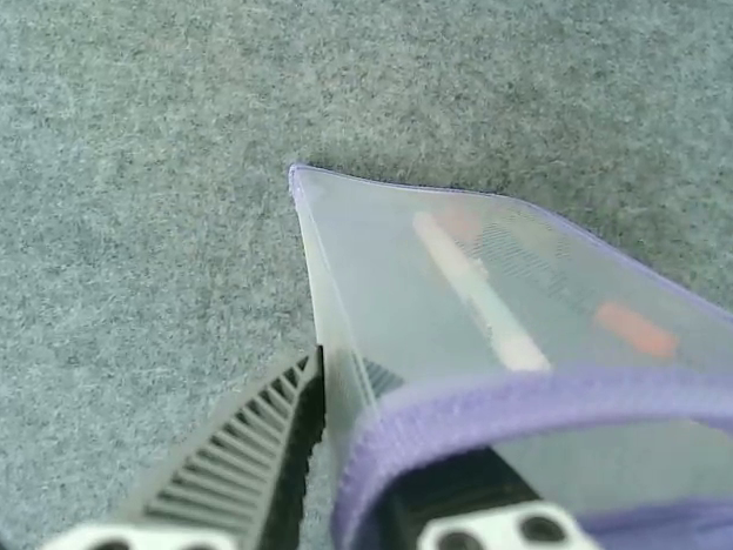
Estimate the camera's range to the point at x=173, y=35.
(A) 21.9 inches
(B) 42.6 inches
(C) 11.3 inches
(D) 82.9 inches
C
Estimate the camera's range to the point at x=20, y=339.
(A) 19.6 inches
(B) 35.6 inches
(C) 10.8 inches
C
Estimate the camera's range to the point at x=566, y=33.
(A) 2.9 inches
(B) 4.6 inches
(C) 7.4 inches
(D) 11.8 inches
D
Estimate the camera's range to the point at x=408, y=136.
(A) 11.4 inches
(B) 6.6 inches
A
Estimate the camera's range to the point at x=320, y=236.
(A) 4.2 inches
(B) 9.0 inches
B
